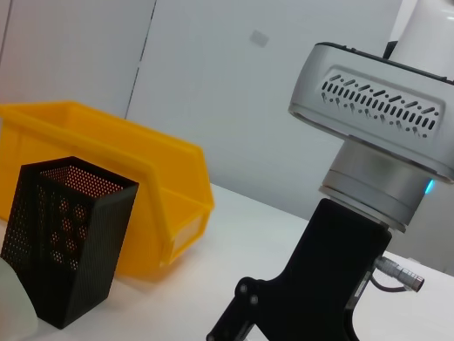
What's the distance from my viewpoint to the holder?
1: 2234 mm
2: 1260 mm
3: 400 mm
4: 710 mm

3: 400 mm

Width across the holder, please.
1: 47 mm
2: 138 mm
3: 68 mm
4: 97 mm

4: 97 mm

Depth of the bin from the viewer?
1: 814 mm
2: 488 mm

2: 488 mm

